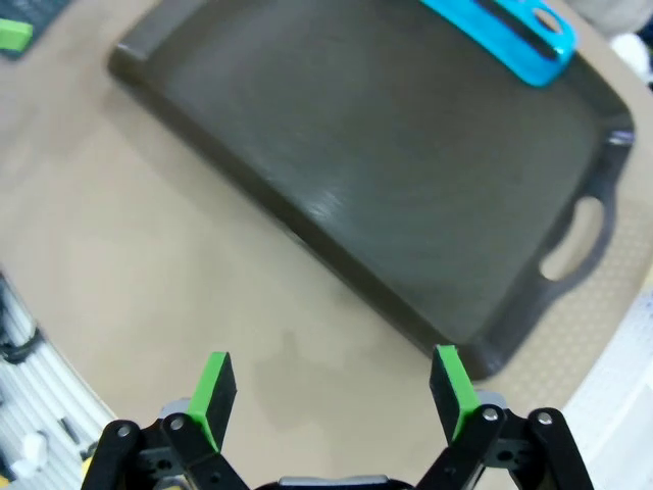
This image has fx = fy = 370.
Estimate depth: the tray near x=357, y=134.
Answer:
0.260 m
Distance of point x=403, y=166 from the lens?
Answer:
0.258 m
What depth would a depth sensor at the camera report for point x=159, y=296?
Answer:
0.262 m
